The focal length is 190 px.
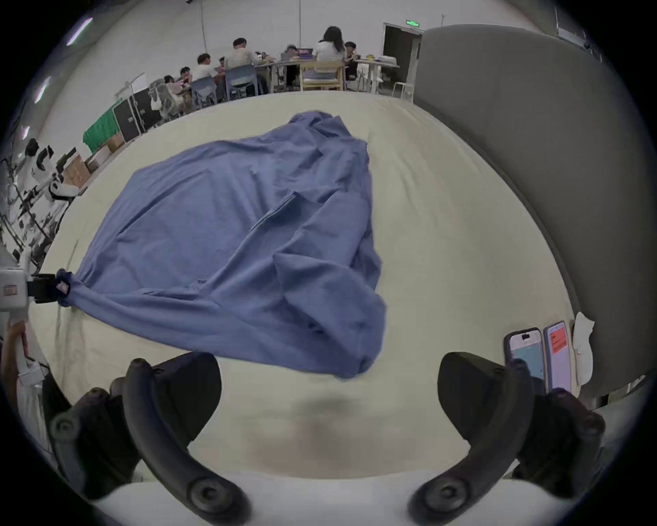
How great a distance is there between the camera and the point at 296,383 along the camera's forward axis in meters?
0.145

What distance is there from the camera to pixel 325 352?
160mm

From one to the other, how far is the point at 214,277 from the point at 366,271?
0.162 m

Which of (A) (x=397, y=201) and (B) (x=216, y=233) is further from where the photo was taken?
(A) (x=397, y=201)

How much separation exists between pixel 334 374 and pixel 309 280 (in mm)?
86

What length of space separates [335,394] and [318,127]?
46.6 centimetres

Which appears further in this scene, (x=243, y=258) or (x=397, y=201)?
(x=397, y=201)

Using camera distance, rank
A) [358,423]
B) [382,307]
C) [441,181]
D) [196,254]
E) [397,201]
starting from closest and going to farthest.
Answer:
[358,423], [382,307], [196,254], [397,201], [441,181]

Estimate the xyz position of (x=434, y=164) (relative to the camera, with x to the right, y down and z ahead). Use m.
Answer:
(0.232, -0.217, 0.351)

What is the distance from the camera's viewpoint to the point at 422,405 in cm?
13.0

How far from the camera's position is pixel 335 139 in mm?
363

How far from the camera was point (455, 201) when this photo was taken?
282mm

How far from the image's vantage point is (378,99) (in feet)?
2.521

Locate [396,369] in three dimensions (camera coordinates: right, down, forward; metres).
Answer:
(0.060, 0.094, 0.149)

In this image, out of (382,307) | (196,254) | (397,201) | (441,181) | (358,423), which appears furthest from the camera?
(441,181)

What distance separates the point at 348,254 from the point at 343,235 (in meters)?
0.025

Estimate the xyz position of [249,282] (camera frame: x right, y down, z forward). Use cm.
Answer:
(-7.9, 1.9, 18.7)

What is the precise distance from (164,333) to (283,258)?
15.8 centimetres

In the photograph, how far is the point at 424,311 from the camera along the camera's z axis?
177mm

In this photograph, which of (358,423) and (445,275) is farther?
(445,275)

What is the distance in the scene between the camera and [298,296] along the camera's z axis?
0.166 m

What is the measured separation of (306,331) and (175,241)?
21.9cm

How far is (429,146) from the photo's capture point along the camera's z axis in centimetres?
41.2
